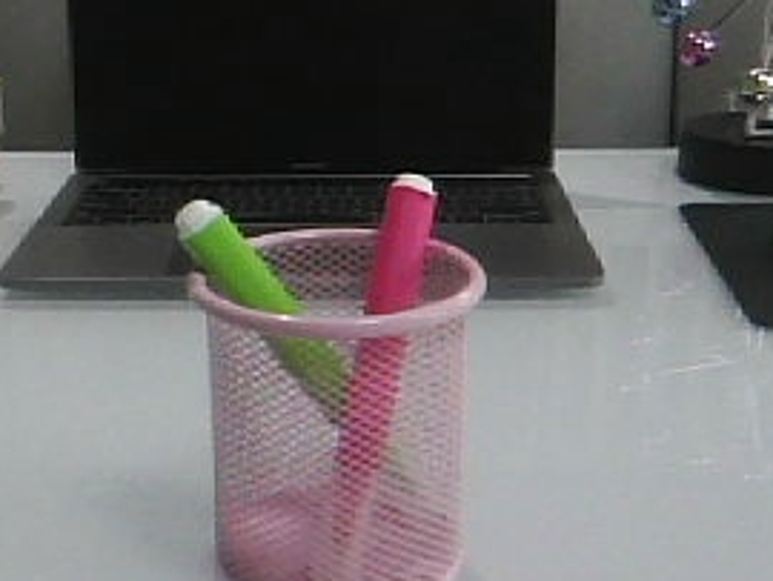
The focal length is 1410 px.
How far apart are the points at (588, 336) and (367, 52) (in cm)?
30.0
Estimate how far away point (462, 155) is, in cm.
87.9
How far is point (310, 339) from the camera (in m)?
0.39
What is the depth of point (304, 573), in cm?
42.5
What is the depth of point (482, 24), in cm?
86.4
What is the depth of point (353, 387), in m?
0.40
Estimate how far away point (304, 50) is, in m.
0.87
